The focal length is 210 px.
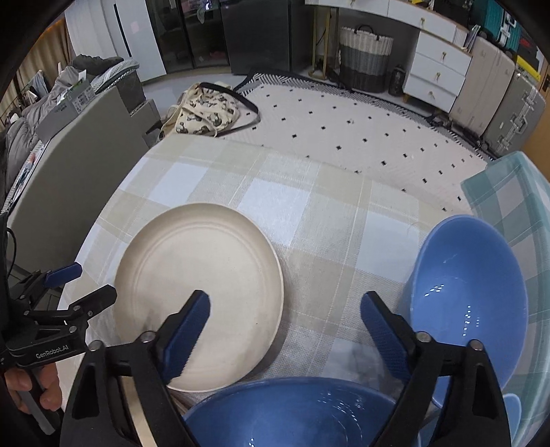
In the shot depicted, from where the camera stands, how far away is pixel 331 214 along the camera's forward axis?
0.780 ft

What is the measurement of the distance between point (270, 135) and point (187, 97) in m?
0.485

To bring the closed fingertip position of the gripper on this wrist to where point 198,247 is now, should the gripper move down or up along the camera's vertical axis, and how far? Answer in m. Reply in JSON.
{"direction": "up", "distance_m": 0.025}

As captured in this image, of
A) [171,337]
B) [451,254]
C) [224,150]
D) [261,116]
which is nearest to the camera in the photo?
[171,337]

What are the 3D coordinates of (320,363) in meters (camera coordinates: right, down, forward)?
(0.033, 0.117, 0.170)

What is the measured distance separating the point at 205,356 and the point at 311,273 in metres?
0.137

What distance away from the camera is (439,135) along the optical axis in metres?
0.860

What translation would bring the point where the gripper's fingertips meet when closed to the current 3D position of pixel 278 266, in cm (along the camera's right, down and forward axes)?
(-0.6, -1.0, 6.0)

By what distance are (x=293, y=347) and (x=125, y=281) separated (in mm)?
203

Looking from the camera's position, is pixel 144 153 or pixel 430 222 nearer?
pixel 430 222

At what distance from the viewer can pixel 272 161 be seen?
0.912 ft

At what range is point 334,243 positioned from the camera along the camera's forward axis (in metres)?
0.222

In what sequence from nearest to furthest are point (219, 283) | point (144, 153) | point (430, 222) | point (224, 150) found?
point (219, 283) → point (430, 222) → point (224, 150) → point (144, 153)

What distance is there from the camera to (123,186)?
0.915 ft

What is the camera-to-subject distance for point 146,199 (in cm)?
26.2

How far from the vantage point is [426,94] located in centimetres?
84.0

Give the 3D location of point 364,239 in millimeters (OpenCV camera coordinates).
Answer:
(88, 2, 222)

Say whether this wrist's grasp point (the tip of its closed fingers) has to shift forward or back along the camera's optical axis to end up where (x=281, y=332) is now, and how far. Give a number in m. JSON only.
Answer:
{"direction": "forward", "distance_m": 0.056}

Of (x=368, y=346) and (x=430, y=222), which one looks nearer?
(x=368, y=346)

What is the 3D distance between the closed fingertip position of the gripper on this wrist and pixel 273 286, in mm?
70

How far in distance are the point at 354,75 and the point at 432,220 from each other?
126.2 centimetres

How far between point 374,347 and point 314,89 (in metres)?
1.312

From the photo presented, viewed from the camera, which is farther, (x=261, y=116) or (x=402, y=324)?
(x=261, y=116)

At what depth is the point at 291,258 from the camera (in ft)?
0.711

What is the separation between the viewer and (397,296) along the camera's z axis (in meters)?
0.193

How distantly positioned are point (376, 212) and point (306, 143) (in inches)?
25.69

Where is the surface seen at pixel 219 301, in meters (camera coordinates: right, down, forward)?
(-0.065, 0.064, 0.199)
